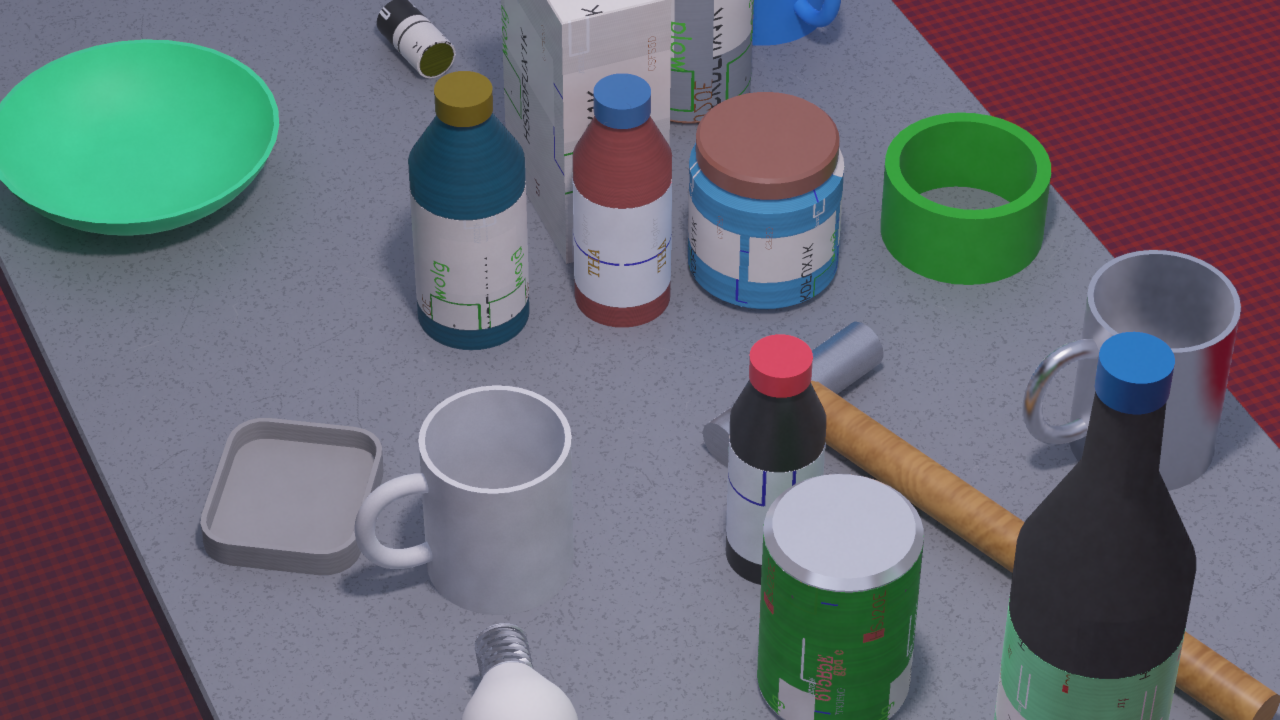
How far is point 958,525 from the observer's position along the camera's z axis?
1554mm

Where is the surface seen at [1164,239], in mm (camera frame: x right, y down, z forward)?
(474, -109, 2795)

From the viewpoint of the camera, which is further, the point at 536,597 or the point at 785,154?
the point at 785,154

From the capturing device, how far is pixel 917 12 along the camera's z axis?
3039 millimetres

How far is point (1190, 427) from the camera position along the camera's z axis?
1.564 m

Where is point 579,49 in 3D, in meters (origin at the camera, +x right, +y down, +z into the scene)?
(-0.032, -0.163, 1.619)

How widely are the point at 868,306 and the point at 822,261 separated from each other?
39 millimetres

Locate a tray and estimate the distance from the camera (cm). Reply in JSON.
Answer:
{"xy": [290, 496], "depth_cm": 158.4}

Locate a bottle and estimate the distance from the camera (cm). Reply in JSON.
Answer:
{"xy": [1103, 563], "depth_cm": 127.1}

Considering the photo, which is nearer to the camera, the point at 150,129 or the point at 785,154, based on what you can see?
the point at 785,154

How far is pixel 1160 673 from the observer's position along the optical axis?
1.315 meters

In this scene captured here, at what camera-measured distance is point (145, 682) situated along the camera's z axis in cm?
241.2

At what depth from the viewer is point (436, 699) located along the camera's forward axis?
1.491 meters

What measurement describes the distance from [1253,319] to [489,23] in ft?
3.490

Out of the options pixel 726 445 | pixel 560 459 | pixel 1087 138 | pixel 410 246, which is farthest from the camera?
pixel 1087 138

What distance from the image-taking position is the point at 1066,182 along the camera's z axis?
2.852 m

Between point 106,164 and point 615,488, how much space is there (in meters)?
0.388

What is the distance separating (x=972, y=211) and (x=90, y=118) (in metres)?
0.516

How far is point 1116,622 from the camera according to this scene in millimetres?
1280
